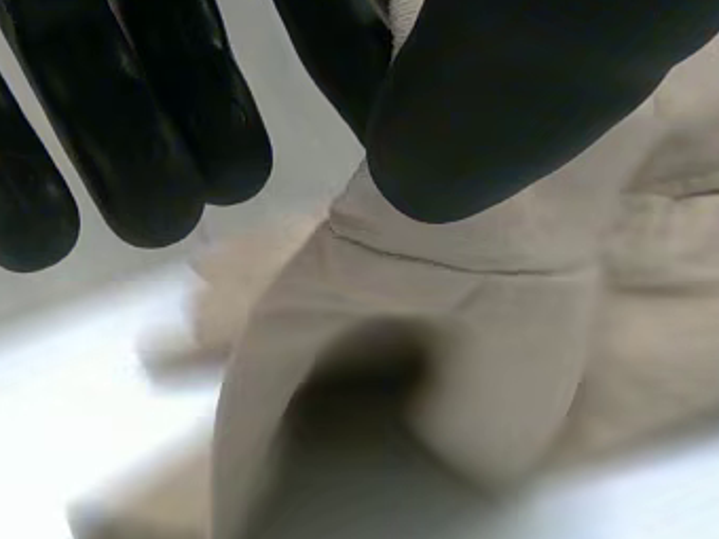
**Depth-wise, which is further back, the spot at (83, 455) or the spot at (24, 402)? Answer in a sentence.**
The farther one is the spot at (24, 402).

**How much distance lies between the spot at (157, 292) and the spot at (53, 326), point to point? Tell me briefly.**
~3.3 in

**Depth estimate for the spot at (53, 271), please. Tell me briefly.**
Approximately 24.5 in.

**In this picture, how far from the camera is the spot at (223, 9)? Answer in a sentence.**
Its depth is about 25.8 in.

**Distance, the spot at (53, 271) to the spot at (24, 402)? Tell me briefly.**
Approximately 6.8 in.

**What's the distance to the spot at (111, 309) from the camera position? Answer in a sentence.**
It's about 24.7 in away.

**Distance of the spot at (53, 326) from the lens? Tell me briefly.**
Maybe 24.5 in.

